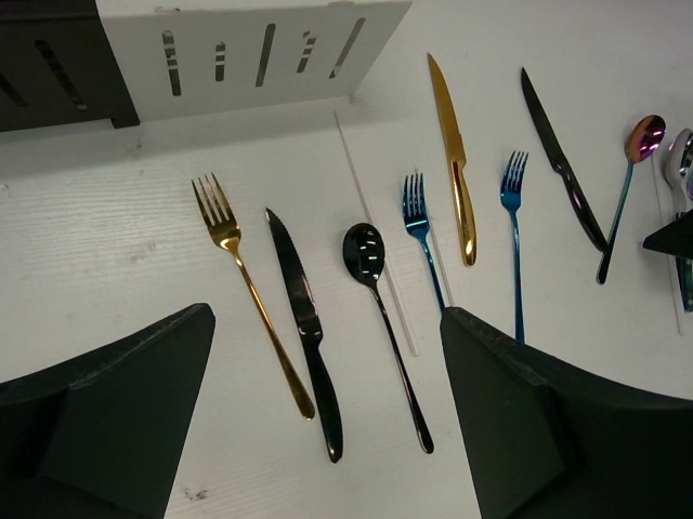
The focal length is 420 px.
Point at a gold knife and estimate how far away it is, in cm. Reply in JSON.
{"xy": [444, 103], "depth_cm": 41.6}
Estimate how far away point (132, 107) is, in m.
0.307
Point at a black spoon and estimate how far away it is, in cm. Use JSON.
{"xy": [364, 248], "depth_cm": 35.1}
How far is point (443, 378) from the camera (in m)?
0.382
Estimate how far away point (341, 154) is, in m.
0.381
